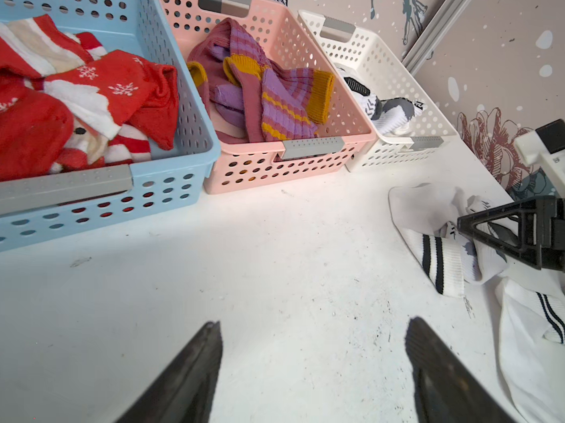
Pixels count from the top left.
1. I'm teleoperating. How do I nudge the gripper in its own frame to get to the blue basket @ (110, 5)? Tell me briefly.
0.251m to the left, 0.116m up and 0.331m forward, gripper frame.
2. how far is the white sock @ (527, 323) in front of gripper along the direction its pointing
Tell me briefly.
Approximately 0.184m.
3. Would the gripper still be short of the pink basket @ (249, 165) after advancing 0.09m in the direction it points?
Yes
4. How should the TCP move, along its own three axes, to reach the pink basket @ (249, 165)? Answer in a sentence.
The TCP reaches the pink basket @ (249, 165) after a tool-frame translation of 0.061m to the left, 0.024m down and 0.185m forward.
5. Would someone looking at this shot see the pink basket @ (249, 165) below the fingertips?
No.
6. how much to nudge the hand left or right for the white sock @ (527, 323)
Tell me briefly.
0.299m to the right, approximately.
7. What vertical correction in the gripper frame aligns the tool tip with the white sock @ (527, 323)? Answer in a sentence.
For the arm to point straight at the white sock @ (527, 323), its up/down shift in gripper coordinates is 0.249m down.
